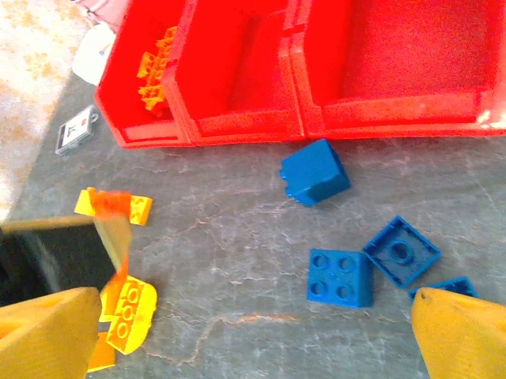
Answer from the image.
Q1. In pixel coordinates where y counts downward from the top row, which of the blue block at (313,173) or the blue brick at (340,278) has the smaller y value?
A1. the blue block

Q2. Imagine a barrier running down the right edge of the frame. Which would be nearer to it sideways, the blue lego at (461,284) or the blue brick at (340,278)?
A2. the blue lego

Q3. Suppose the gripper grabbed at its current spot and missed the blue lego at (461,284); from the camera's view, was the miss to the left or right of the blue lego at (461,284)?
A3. left

